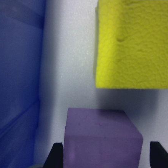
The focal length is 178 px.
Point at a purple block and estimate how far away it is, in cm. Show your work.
Location: (102, 140)
Edge pixels: (63, 142), (142, 145)
Apparent size = √((142 - 63)² + (145 - 142)²) = 79 px
Physical size ≈ 5.8 cm
Depth = focal length · physical size / apparent size = 178 · 5.8 / 79 = 13.1 cm
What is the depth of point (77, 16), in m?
0.173
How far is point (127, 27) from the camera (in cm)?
11.4
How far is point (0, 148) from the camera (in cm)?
11.9
